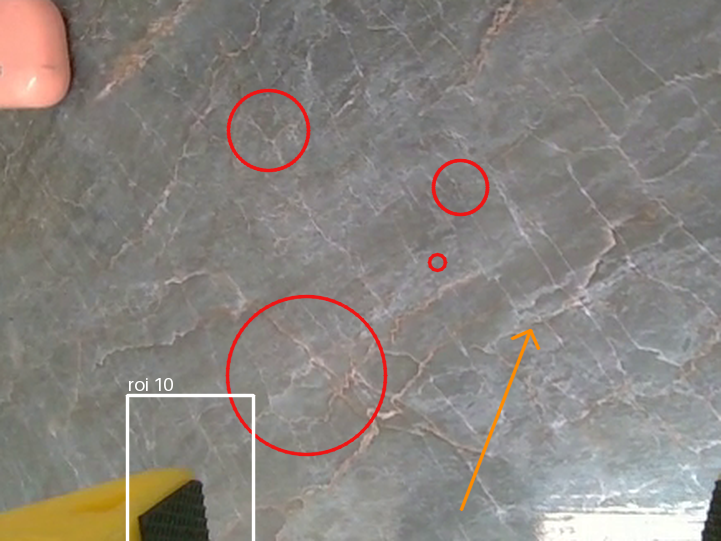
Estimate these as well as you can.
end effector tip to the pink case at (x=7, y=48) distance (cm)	25
